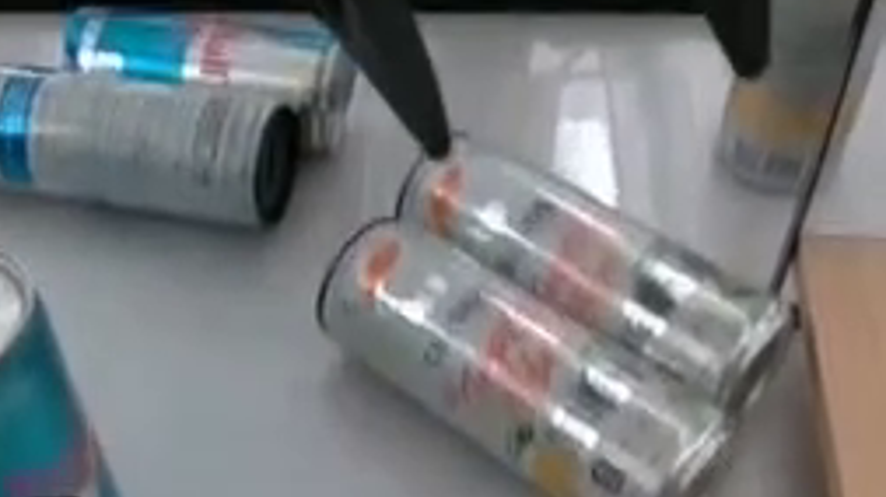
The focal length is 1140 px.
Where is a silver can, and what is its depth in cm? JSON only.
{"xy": [71, 138], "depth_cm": 48.7}
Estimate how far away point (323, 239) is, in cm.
51.2
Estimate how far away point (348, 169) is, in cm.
54.0
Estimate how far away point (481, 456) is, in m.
0.435
